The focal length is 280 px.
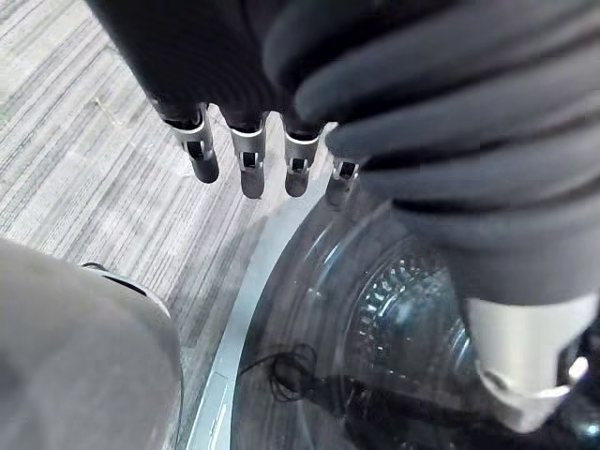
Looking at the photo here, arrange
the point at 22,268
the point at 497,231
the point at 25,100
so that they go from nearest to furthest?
the point at 497,231 → the point at 22,268 → the point at 25,100

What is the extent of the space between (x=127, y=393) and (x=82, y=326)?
5.1 centimetres

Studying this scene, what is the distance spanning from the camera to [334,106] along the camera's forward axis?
0.206 feet

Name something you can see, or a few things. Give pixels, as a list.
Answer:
- door glass [375,308]

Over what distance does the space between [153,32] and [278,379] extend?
0.306m

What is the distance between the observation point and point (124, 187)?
517mm

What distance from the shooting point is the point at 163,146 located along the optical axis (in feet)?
1.845

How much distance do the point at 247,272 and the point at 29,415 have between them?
48.4cm

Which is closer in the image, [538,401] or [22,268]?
[538,401]

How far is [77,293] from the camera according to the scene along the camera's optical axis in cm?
15.6

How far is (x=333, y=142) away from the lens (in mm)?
76

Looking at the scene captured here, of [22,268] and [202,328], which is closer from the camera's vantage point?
[22,268]

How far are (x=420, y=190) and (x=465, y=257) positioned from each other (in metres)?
0.020

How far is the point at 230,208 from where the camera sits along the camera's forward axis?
1.985 feet

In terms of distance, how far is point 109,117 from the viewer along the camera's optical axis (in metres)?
0.528

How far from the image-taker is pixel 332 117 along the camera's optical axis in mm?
69

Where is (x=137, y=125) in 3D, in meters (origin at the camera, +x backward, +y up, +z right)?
(-0.547, 0.208, -0.326)

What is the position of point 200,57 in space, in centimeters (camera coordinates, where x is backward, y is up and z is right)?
(-7.2, 4.5, -2.7)
